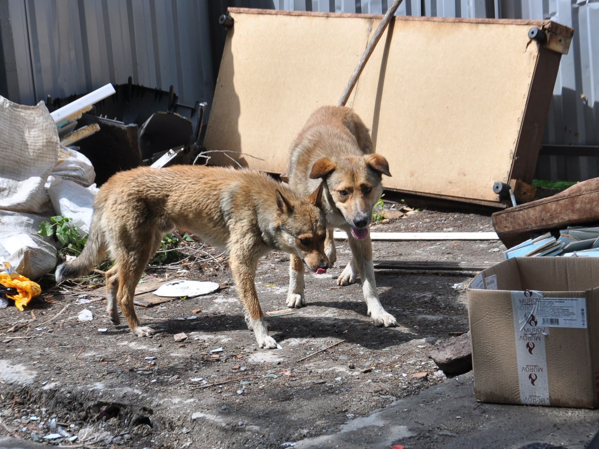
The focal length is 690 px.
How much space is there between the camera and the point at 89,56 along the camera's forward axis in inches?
372

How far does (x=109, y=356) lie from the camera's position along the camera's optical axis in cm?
487

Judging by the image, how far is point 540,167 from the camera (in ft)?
29.5

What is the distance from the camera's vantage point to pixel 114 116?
945 cm

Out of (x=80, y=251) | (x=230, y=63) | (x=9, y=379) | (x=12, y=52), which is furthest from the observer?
(x=230, y=63)

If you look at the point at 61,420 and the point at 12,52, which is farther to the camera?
the point at 12,52

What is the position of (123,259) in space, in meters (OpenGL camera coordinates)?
(-1.36, -0.27, -5.30)

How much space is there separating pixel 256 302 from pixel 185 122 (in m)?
4.92

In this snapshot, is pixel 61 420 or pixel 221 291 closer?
pixel 61 420

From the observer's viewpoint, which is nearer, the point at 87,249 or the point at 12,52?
the point at 87,249

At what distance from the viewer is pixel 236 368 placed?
4.56m

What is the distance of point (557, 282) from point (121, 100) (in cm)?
728

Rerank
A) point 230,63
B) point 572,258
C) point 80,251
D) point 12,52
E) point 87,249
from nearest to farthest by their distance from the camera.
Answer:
point 572,258
point 87,249
point 80,251
point 12,52
point 230,63

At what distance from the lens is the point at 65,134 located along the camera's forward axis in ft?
27.3

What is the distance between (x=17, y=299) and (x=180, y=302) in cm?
145

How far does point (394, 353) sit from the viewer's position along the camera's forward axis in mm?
4644

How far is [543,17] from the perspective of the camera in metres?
8.65

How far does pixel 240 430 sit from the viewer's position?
3586 mm

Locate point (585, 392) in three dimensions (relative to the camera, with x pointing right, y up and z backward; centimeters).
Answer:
(132, -78, -317)

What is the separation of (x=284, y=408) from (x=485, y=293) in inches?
52.3

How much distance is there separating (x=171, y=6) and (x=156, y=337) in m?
6.87

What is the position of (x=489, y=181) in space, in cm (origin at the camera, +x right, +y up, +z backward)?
(225, 51, -812)

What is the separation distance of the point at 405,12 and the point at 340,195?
16.3 ft
